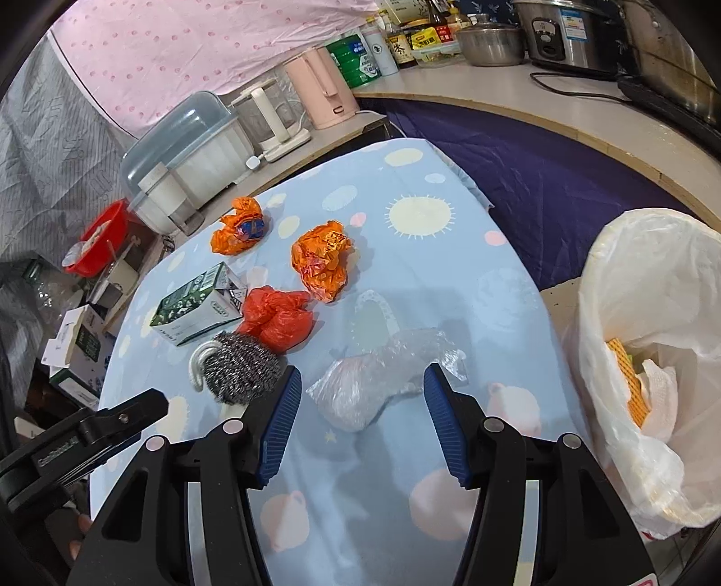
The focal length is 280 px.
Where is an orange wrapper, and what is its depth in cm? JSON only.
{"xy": [316, 251], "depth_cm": 22.3}
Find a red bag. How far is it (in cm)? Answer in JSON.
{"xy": [276, 318], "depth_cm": 21.0}
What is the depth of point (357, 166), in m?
0.363
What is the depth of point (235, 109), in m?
0.572
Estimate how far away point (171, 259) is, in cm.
48.0
